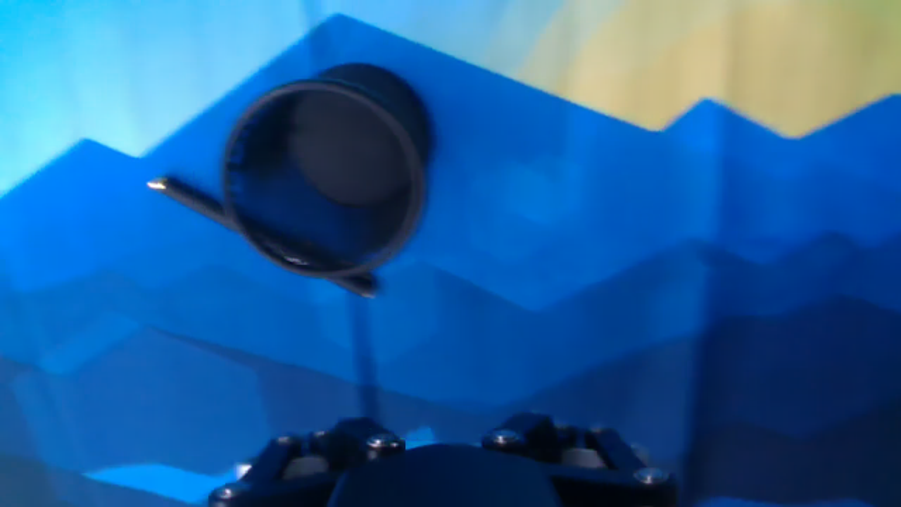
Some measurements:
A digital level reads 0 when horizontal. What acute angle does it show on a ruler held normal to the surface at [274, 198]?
Roughly 1 deg
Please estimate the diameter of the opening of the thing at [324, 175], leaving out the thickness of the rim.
Roughly 84 mm
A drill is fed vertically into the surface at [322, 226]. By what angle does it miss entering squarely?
Roughly 88 deg
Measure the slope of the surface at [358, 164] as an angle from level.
Roughly 1 deg
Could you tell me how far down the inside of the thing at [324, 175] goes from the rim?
Roughly 90 mm
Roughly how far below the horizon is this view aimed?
Roughly 68 deg
